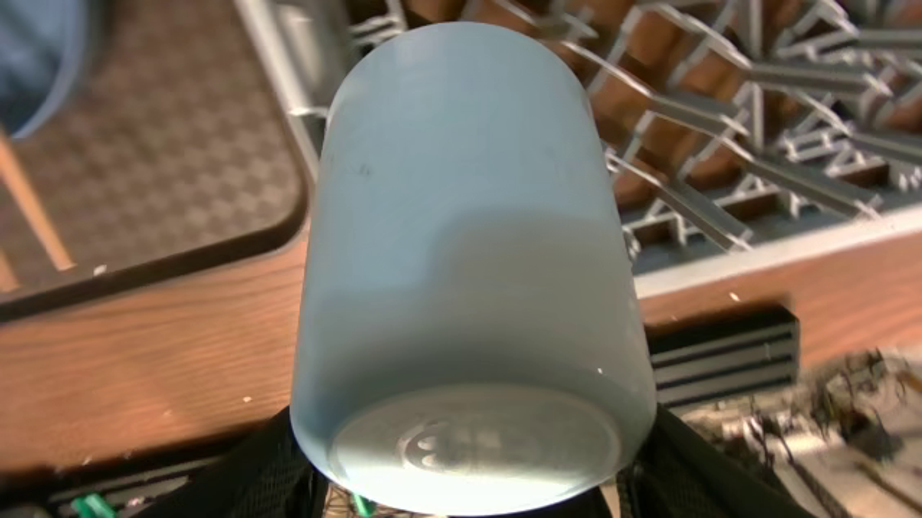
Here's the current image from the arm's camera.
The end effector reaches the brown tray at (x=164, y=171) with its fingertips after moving 179 millimeters left, 1 millimeter up and 205 millimeters forward.
